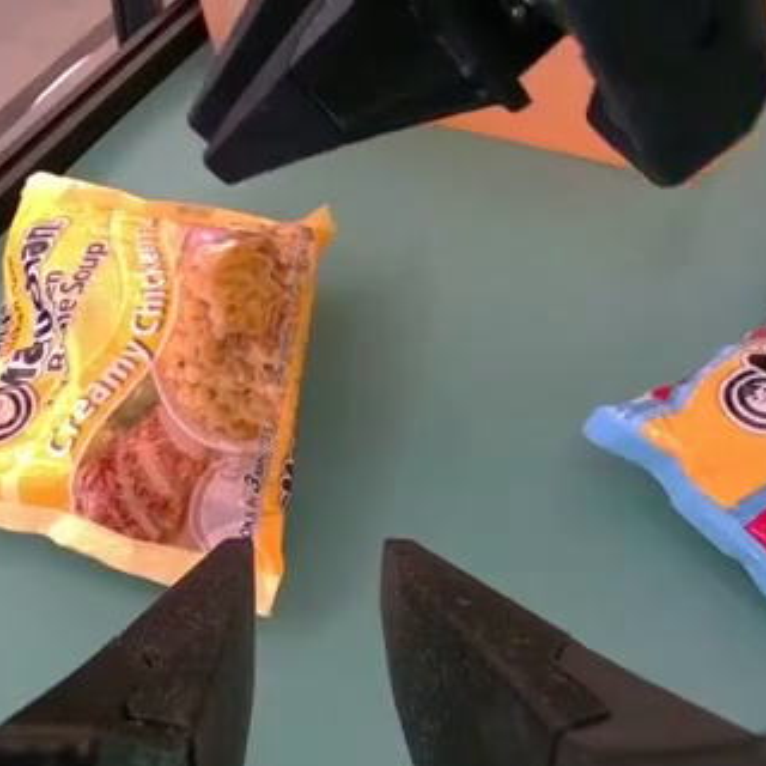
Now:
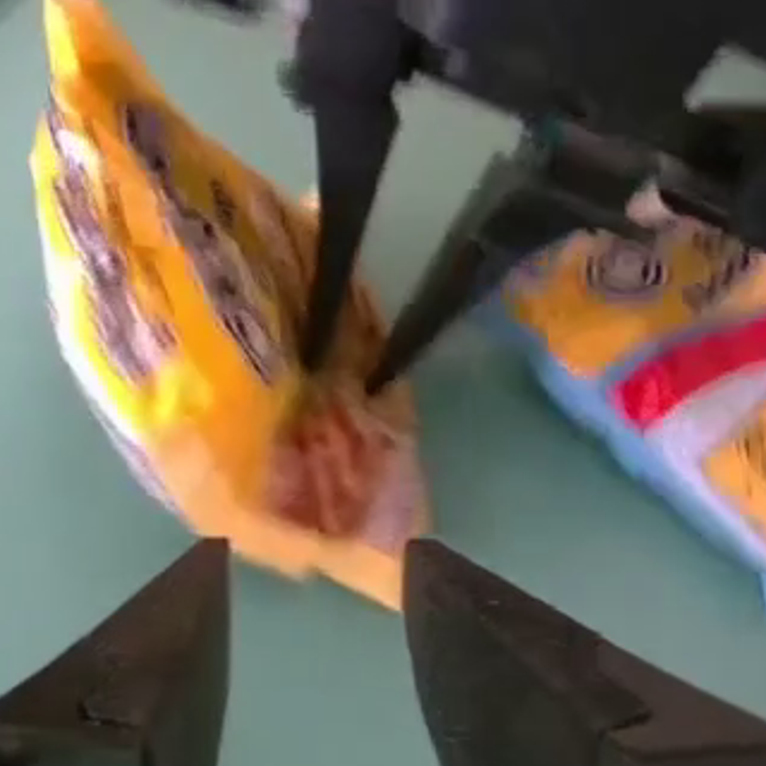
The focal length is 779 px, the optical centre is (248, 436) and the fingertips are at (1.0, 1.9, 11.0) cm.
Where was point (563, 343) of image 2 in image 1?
[698, 467]
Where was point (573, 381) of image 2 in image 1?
[709, 505]
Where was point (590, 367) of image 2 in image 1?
[729, 494]
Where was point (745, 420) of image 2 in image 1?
out of view
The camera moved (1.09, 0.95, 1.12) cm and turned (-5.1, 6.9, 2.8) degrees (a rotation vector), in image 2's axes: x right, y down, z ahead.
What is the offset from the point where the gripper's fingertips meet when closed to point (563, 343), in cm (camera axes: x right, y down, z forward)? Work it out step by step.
In image 1: (698, 467)
Lens distortion: small
Without the rotation = (698, 467) rotated by (5.1, -6.9, -2.8) degrees = (580, 379)
Disparity in y = 379 − 343 = 36 px
Pixels from centre = 379 − 436 = -57 px
Depth = (focal length × move down − pixels from centre × move ahead) ÷ disparity = (779 × 0.95 − (-57) × 1.12) ÷ 36 = (740.05 − (-63.84)) ÷ 36 = 803.89 ÷ 36 = 22.3 cm
Right of the camera = (x − centre x) × depth ÷ focal length = (563 − 248) × 22.3 ÷ 779 = 9.0 cm
Down from the camera = (y − centre y) × depth ÷ focal length = (343 − 436) × 22.3 ÷ 779 = -2.7 cm
From the fingertips = (right, down, depth) − fingertips = (9.0, -2.7, 22.3) − (1.0, 1.9, 11.0) = (8.0, -4.6, 11.3) cm
Between the fingers? no
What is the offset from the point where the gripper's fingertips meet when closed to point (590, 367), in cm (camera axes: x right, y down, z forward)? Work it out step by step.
In image 1: (729, 494)
Lens distortion: small
Without the rotation = (729, 494) rotated by (5.1, -6.9, -2.8) degrees = (608, 403)
Disparity in y = 403 − 367 = 36 px
Pixels from centre = 403 − 436 = -33 px
Depth = (focal length × move down − pixels from centre × move ahead) ÷ disparity = (779 × 0.95 − (-33) × 1.12) ÷ 36 = (740.05 − (-36.96)) ÷ 36 = 777.01 ÷ 36 = 21.6 cm
Right of the camera = (x − centre x) × depth ÷ focal length = (590 − 248) × 21.6 ÷ 779 = 9.5 cm
Down from the camera = (y − centre y) × depth ÷ focal length = (367 − 436) × 21.6 ÷ 779 = -1.9 cm
From the fingertips = (right, down, depth) − fingertips = (9.5, -1.9, 21.6) − (1.0, 1.9, 11.0) = (8.5, -3.8, 10.6) cm
Between the fingers? no
